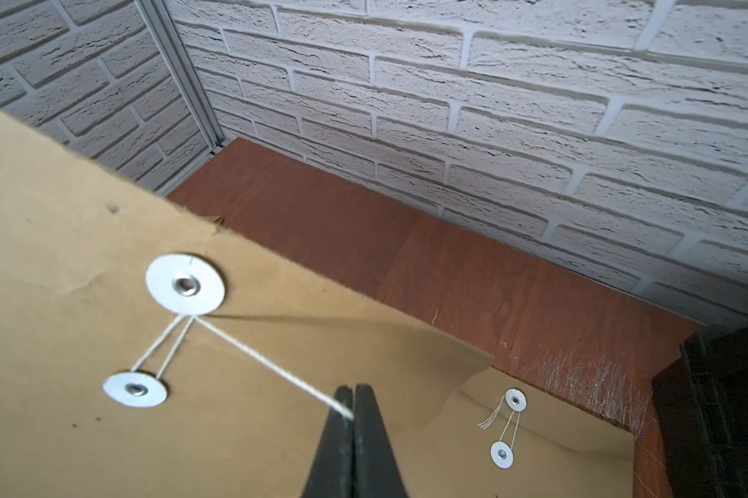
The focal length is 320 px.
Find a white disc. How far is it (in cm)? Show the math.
Pixel: (184, 281)
Endpoints: (147, 284), (223, 284)
Size in pixels = 223 - 147 = 76 px
Actual size ≈ 2.2 cm
Depth = focal length * actual size / size in pixels = 320 * 2.2 / 76 = 9.3 cm
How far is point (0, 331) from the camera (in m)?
0.103
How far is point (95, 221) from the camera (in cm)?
8.2
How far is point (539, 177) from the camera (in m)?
0.432
